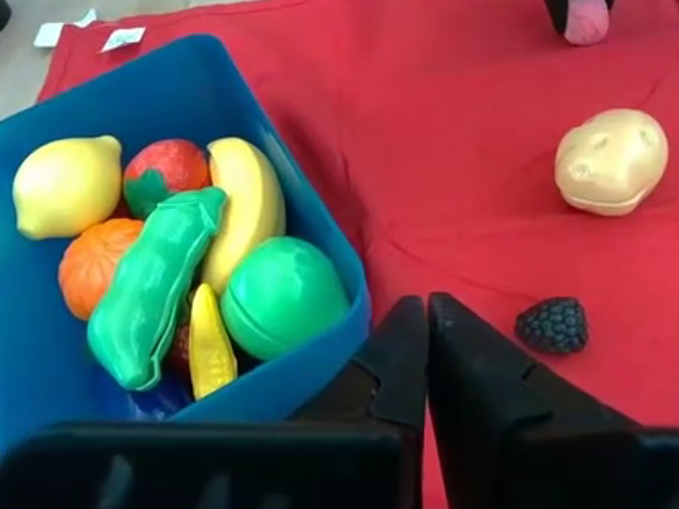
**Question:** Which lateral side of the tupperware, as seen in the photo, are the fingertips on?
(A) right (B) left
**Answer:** (A)

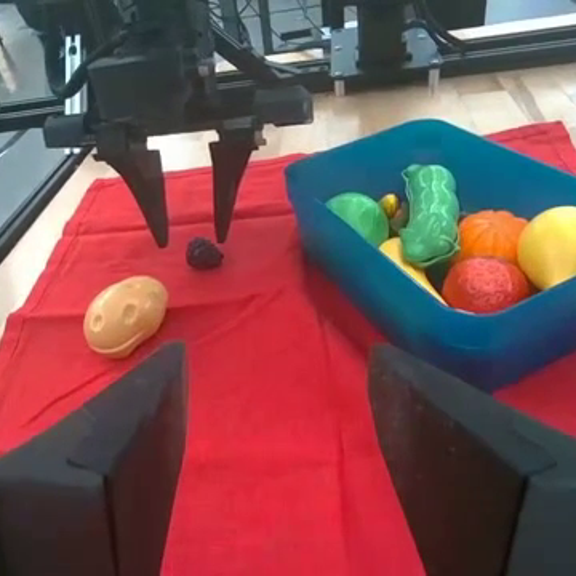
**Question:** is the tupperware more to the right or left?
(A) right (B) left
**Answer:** (A)

